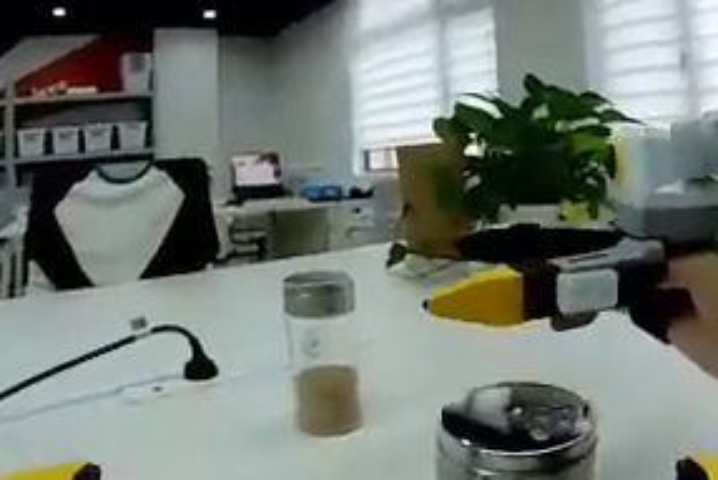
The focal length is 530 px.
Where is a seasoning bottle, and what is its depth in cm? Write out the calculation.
Location: (317, 297)
Endpoints: (290, 356), (355, 351)
Size in the image = sqrt((355 - 290)**2 + (356 - 351)**2) = 65 px
Physical size ~ 4.9 cm
Distance = focal length * physical size / size in the image = 530 * 4.9 / 65 = 40.0 cm
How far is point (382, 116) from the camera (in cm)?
407.4
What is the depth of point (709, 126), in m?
0.249
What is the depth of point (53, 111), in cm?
410.6
